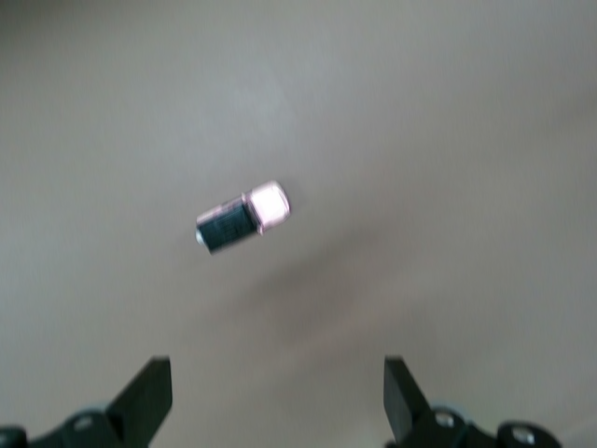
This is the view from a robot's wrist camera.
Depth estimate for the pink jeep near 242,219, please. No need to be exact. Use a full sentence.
Along the camera's viewing axis, the pink jeep near 242,219 is 482 millimeters out.
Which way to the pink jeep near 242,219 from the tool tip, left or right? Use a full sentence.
Relative to the gripper, the pink jeep near 242,219 is on the left.
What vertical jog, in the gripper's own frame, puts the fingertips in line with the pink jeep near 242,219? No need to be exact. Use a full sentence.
From the hand camera's perspective, the pink jeep near 242,219 is offset from the gripper centerline by 45 millimeters up.
